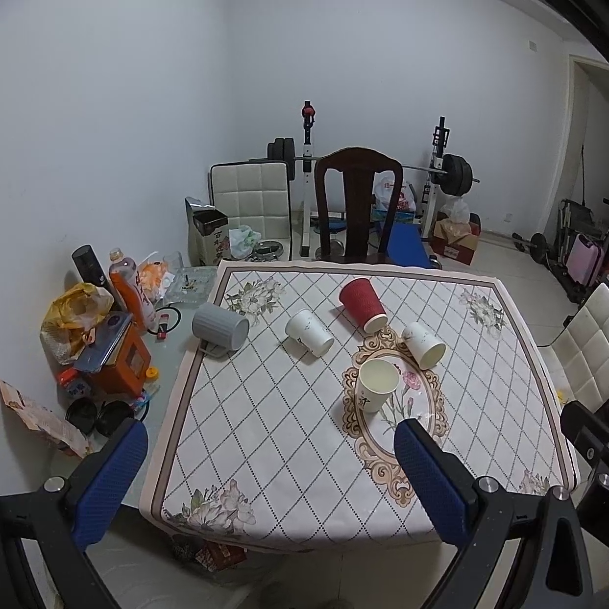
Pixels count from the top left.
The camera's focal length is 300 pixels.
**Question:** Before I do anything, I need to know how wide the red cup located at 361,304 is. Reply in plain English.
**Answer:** Around 80 mm across.

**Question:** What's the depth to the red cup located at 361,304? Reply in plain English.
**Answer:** Its depth is about 645 mm.

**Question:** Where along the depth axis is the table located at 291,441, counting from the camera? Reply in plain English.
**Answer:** Close to 510 mm.

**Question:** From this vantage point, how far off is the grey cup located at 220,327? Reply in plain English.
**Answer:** Somewhere near 615 mm.

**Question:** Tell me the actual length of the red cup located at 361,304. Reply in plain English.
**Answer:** It's 128 mm long.

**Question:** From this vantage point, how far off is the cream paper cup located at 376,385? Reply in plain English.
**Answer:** It's 483 mm away.

